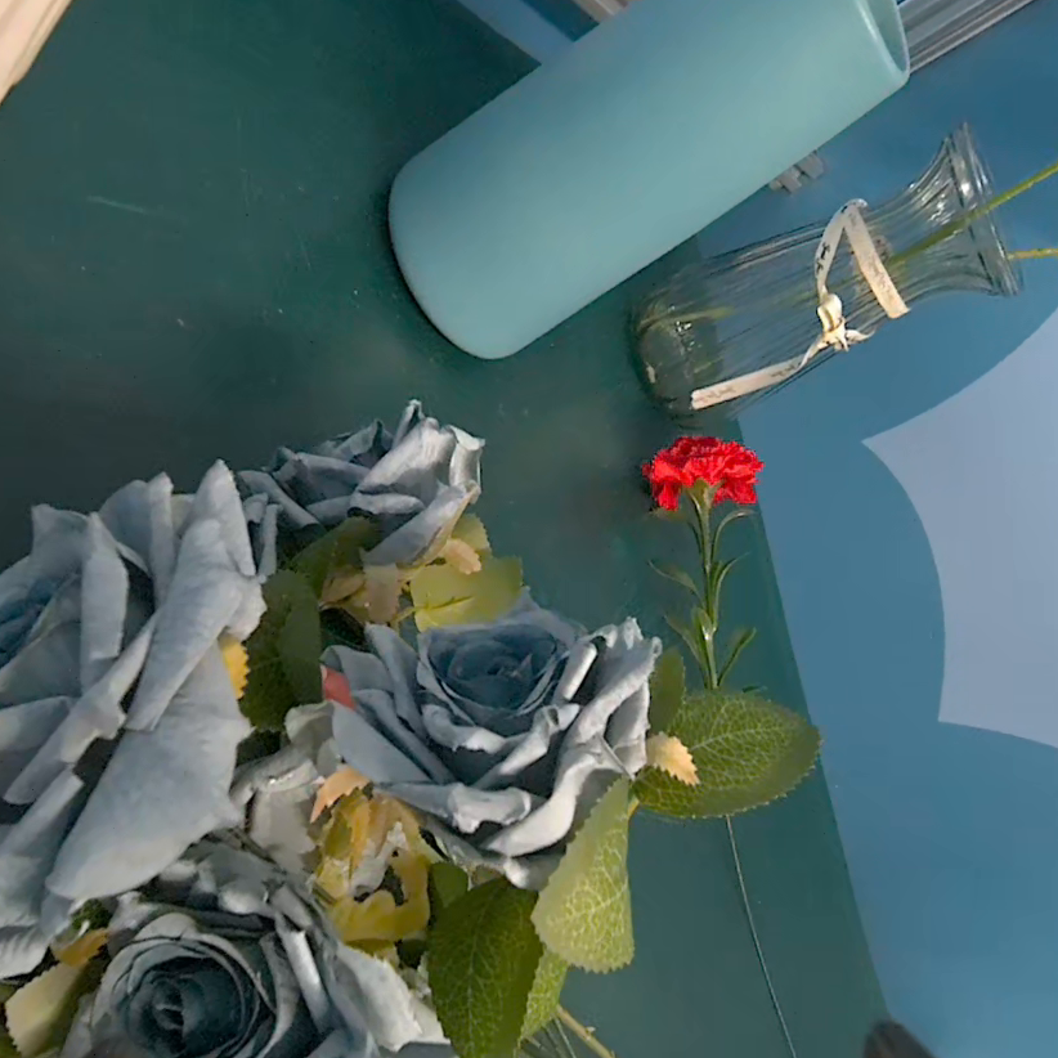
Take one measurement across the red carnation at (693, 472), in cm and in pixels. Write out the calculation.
Real size: about 6.8 cm
Edge pixels: (645, 476), (762, 467)
Size in pixels = sqrt((762 - 645)^2 + (476 - 467)^2) = 117 px
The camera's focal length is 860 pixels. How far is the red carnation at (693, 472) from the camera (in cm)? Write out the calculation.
Distance = focal length * real size / size in pixels = 860 * 6.8 / 117 = 50.0 cm
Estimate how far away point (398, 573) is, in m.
0.240
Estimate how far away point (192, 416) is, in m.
0.294
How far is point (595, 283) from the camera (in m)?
0.384
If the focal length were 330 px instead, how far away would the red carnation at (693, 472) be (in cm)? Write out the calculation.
Distance = focal length * real size / size in pixels = 330 * 6.8 / 117 = 19.2 cm
